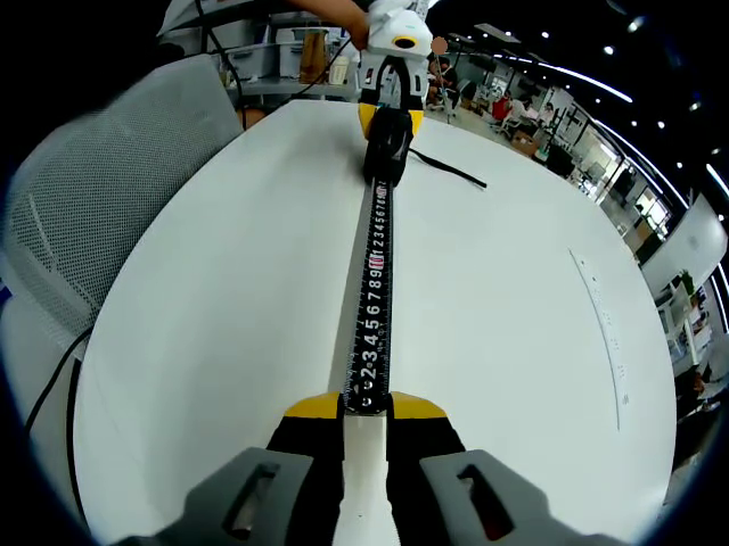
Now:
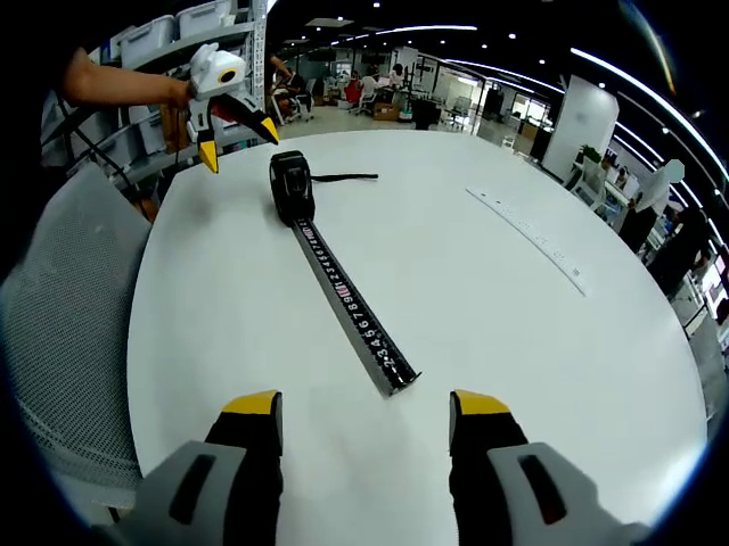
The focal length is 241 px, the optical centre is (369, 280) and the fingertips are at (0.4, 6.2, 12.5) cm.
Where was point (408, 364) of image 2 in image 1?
[386, 390]
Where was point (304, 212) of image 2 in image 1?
[389, 173]
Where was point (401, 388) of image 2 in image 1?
[363, 413]
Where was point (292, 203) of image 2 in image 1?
[379, 157]
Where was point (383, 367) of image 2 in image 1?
[355, 375]
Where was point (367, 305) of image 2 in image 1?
[390, 290]
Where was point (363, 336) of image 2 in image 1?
[361, 324]
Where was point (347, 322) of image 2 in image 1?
[354, 295]
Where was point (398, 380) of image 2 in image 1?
[362, 401]
